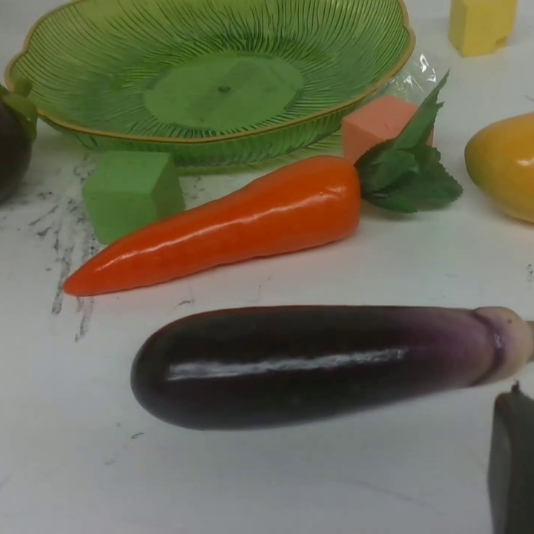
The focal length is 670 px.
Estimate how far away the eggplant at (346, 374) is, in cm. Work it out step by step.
Actual span ≈ 4.0 cm
Opposite edges: (342, 306), (349, 413)
Span in the image = sqrt((349 - 342)^2 + (413 - 306)^2) = 107 px
Distance = focal length * actual span / span in the image = 670 * 4.0 / 107 = 25.0 cm
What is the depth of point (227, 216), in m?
0.307
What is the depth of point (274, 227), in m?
0.308
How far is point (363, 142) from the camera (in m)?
0.344
